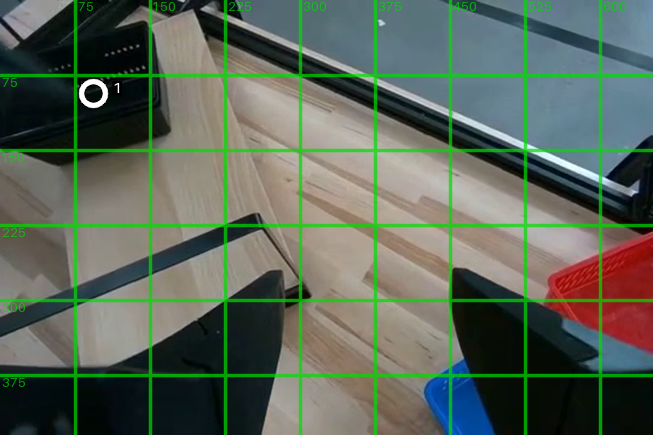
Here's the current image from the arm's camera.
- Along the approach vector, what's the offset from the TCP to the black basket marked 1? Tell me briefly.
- About 30.9 cm, forward only.
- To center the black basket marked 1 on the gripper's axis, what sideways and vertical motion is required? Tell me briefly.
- Move 25.3 cm to the left and 3.5 cm up.
